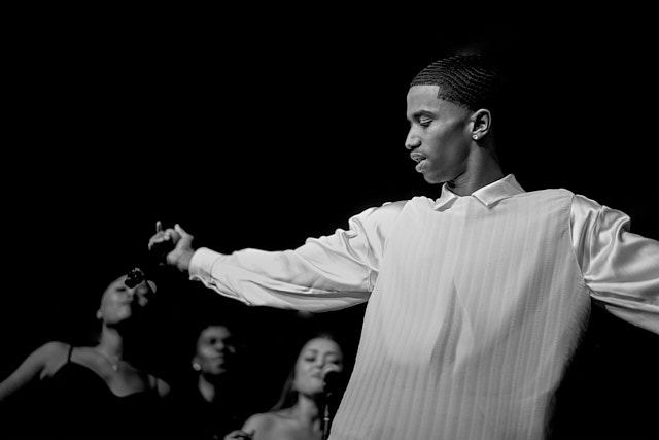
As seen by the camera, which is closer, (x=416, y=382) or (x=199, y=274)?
(x=416, y=382)

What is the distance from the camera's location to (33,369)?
3252 mm

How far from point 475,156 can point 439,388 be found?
2.01ft

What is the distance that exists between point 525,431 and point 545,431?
1.7 inches

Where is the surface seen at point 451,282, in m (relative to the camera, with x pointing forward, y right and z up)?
(1.83, 0.29, -0.15)

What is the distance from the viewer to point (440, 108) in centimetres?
197

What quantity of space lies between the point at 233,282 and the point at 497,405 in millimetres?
757

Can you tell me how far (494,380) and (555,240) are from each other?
355 mm

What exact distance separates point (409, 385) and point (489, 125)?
2.29 feet

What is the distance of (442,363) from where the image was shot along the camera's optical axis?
1764 mm

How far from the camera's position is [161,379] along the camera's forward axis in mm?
3438

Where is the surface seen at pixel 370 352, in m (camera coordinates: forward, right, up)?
(1.89, 0.10, -0.32)

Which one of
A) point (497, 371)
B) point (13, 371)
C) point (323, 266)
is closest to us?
point (497, 371)

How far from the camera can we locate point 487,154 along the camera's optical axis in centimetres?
200

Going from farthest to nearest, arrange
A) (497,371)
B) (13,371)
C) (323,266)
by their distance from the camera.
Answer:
(13,371) > (323,266) > (497,371)

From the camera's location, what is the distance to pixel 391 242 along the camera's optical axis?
197cm

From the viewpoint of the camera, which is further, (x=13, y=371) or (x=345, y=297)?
(x=13, y=371)

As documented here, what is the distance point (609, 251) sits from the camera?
1737 millimetres

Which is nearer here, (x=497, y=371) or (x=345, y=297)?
(x=497, y=371)

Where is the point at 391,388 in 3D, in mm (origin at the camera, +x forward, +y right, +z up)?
(1804, 145, -394)

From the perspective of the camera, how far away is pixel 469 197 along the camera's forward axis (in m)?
1.94

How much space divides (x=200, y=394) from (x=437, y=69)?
2078mm

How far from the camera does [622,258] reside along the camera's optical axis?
1727 mm
